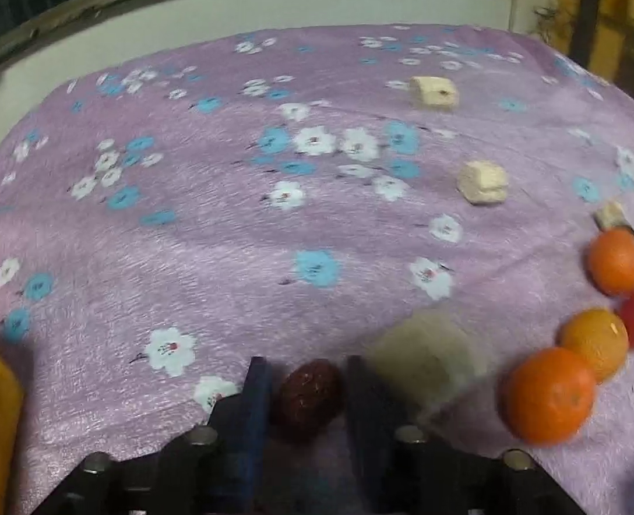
Between the surface at column 233, row 226 and the red date located at column 308, row 399, the nearer to the camera turns out to be the red date located at column 308, row 399.
From where the picture was taken, the surface at column 298, row 372 is about 0.11 m away.
From the viewpoint, the surface at column 546, row 222 is farther than the surface at column 299, row 447 by approximately 0.06 m.
The surface at column 205, row 9 sits 0.86 m from the camera.
